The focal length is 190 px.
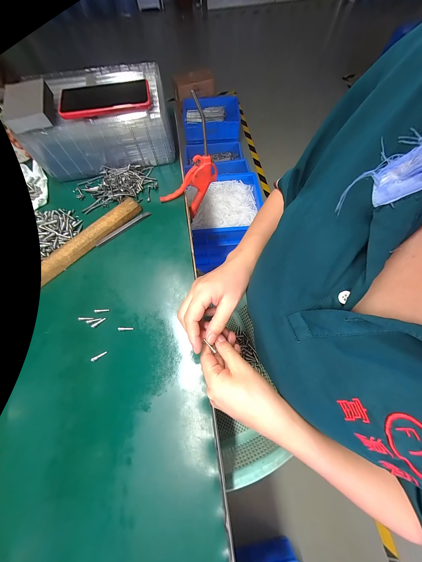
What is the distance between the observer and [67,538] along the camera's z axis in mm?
233

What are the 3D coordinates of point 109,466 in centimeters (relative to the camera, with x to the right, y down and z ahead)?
(-13.4, 24.6, 25.6)

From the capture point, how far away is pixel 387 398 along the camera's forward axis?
14.1 centimetres

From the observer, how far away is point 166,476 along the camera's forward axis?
0.829 ft

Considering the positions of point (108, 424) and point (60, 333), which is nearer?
point (108, 424)

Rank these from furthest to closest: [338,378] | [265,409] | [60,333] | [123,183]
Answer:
[123,183]
[60,333]
[265,409]
[338,378]

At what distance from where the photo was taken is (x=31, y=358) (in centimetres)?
31.1

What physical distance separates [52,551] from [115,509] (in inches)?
3.19

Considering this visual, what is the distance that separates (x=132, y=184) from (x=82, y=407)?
411 mm

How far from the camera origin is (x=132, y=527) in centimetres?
23.5

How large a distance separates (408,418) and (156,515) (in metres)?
0.299

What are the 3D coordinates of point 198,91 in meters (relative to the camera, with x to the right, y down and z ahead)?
(-0.084, -1.259, 1.290)

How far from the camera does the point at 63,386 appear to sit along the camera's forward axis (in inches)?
11.52

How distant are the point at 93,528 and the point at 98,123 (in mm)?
592

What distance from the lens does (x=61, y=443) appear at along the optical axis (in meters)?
0.268

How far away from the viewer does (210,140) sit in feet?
4.344

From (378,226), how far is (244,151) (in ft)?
5.138

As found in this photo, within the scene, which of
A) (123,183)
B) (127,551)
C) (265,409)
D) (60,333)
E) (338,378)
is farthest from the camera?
(123,183)

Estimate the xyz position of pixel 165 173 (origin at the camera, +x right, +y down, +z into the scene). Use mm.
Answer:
(-103, -245, 441)

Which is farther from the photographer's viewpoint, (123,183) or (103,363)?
(123,183)

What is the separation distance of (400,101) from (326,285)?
14.3 centimetres

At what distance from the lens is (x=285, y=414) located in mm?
196

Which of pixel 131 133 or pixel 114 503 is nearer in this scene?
pixel 114 503
